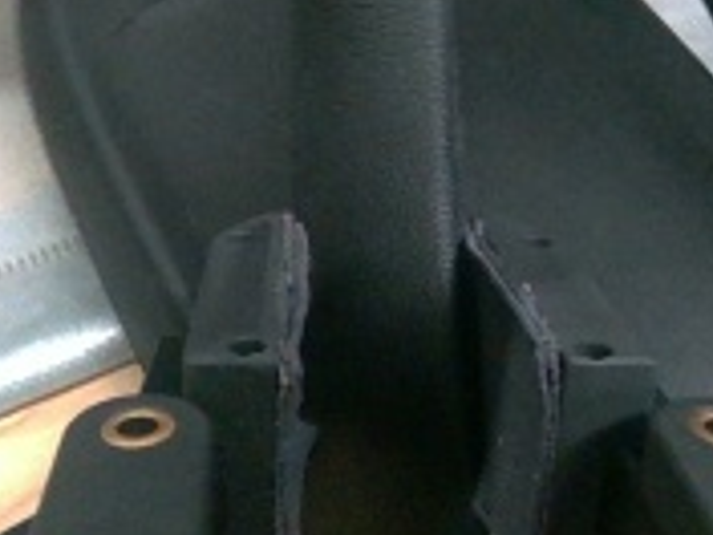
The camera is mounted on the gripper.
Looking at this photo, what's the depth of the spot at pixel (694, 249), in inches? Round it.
Roughly 7 inches.
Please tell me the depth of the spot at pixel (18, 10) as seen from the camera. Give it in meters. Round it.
Its depth is about 0.20 meters.
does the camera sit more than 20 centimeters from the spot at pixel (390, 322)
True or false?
false
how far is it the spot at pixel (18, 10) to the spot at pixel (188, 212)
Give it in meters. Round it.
About 0.07 meters apart.
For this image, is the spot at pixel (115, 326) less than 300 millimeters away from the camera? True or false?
true
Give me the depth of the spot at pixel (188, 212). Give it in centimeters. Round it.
That's 16 centimeters.
